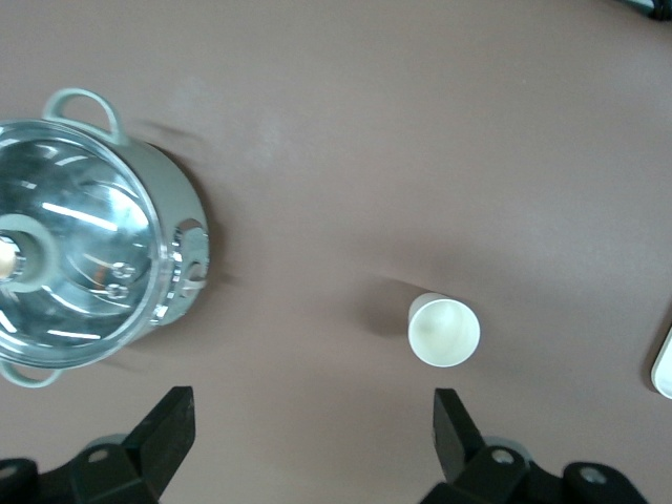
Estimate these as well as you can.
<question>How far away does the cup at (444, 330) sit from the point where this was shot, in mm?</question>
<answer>That's 469 millimetres.</answer>
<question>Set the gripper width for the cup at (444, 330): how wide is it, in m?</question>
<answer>I'd say 0.076 metres.</answer>
